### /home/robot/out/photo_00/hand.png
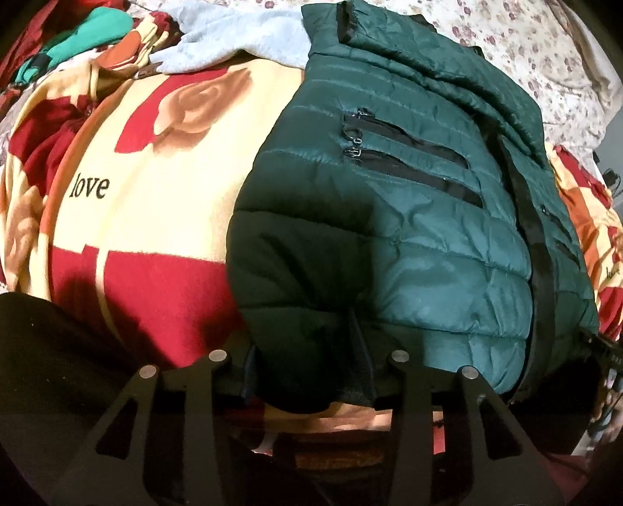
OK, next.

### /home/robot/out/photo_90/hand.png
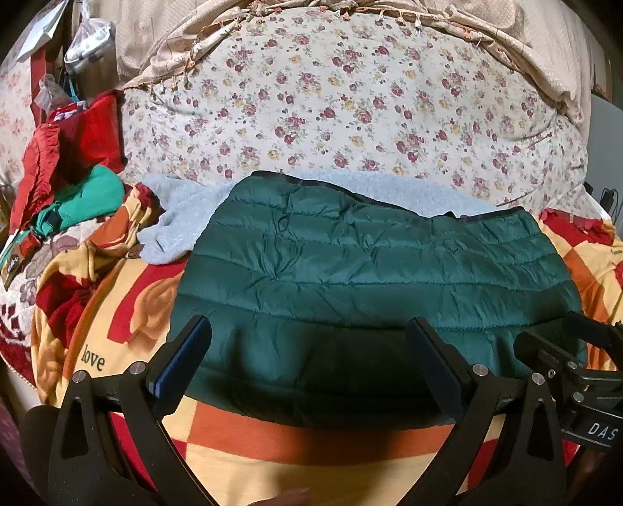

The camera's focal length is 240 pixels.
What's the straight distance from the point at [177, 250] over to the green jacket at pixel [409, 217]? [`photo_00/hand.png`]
about 132mm

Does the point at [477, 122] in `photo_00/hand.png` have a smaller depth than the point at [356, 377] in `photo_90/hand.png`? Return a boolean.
false

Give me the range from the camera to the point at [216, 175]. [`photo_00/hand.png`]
about 141mm

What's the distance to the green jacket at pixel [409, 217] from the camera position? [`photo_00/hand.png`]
about 123mm

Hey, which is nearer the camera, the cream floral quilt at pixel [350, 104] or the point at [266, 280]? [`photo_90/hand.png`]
the point at [266, 280]

